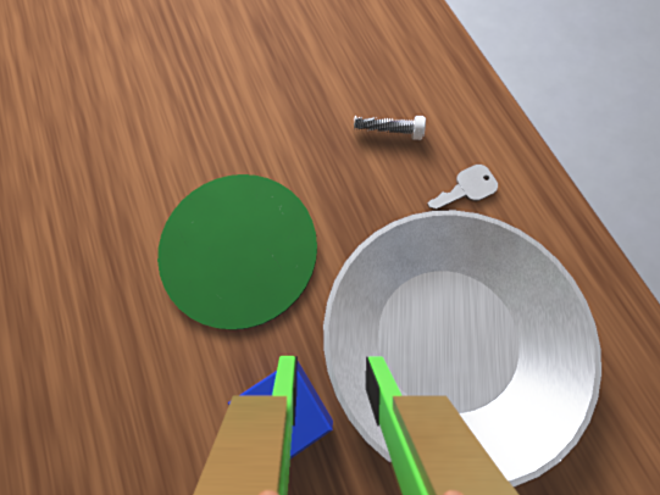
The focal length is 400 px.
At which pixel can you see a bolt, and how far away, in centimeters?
(394, 126), 27.0 centimeters

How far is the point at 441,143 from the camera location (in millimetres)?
278

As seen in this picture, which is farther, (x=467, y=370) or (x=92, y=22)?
(x=92, y=22)

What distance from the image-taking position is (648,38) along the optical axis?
1.098 m

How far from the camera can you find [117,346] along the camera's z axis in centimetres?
24.2

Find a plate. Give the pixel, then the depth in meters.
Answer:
(469, 334), 0.238 meters

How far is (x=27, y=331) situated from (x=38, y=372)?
28 mm

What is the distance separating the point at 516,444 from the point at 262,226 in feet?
0.611

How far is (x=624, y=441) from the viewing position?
0.226 m

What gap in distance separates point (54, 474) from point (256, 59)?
0.303 m

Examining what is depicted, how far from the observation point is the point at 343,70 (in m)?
0.297

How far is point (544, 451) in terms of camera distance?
0.670 ft

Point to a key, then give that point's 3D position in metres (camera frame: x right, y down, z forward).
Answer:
(469, 187), at (0.091, -0.040, 0.265)

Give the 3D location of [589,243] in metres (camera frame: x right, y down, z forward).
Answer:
(0.162, -0.003, 0.257)

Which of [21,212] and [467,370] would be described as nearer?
[467,370]

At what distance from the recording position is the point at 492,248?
24.0 cm

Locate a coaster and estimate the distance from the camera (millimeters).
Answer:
(237, 251), 254 millimeters

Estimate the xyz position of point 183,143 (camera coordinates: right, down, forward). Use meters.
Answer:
(-0.107, -0.076, 0.281)

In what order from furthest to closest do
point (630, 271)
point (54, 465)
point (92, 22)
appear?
1. point (92, 22)
2. point (630, 271)
3. point (54, 465)

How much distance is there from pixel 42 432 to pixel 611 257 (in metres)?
0.358

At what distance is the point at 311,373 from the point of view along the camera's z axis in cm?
23.7
